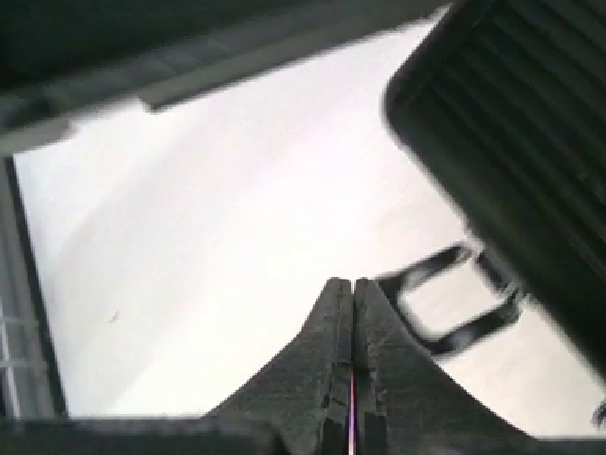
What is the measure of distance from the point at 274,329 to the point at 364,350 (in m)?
0.164

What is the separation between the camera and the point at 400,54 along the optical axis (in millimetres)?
245

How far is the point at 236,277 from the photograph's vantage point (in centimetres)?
28.1

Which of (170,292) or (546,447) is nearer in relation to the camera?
(546,447)

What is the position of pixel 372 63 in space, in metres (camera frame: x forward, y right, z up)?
(0.254, 0.026, 0.062)

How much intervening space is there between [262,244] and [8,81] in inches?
7.70

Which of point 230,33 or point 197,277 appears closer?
point 230,33

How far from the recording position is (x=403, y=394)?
3.27 inches

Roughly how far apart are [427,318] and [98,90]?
0.534 feet

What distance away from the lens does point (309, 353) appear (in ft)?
0.326

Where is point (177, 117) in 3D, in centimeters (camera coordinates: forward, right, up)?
(32.8, -5.9, 5.3)

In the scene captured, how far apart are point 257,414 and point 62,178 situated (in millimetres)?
336

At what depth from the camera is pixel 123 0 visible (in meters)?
0.079

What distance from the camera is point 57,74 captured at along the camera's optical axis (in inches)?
3.18

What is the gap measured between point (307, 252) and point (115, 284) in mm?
121

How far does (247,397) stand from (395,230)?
0.154 meters

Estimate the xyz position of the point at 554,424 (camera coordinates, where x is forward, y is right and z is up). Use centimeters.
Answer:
(18.6, 7.1, -5.5)

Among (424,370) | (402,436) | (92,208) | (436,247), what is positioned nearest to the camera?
(402,436)

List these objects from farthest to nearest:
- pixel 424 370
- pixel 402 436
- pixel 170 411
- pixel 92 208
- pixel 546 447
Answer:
1. pixel 92 208
2. pixel 170 411
3. pixel 424 370
4. pixel 402 436
5. pixel 546 447

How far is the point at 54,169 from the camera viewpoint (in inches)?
15.54

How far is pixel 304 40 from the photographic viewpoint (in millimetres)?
80

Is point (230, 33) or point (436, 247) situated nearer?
point (230, 33)

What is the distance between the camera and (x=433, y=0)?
0.081 meters
